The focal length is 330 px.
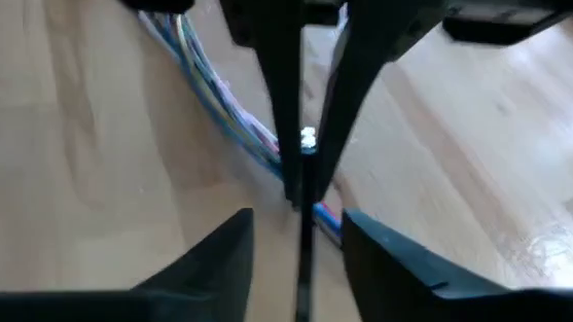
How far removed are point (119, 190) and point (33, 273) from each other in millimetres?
48

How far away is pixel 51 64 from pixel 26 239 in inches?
4.14

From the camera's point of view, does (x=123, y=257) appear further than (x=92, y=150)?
No

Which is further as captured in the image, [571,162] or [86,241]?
[571,162]

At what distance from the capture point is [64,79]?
0.180 m

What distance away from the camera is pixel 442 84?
0.293 metres

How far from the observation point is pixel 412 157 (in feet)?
0.758

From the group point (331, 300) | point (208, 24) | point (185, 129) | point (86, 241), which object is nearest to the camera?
point (86, 241)

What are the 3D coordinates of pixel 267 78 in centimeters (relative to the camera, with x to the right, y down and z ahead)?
(-0.7, -2.8, 11.6)

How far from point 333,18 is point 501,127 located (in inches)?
8.45

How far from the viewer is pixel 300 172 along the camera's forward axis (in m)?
0.123

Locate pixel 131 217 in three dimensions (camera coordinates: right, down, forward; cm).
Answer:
(-7.3, 2.6, 15.1)

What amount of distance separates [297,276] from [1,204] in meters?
0.136

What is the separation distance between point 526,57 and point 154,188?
1.333ft

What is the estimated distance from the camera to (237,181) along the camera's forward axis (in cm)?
17.9

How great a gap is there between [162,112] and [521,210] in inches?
9.68

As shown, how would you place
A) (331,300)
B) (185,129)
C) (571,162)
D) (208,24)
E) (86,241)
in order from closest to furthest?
(86,241), (331,300), (185,129), (208,24), (571,162)

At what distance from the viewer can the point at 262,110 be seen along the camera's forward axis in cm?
21.4

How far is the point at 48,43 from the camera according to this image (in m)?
0.190

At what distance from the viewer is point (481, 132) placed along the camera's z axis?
0.893ft

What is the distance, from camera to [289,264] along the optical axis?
0.162m

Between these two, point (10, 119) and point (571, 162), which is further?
point (571, 162)

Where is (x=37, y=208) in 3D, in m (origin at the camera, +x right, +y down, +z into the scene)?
(-0.110, 0.021, 0.140)
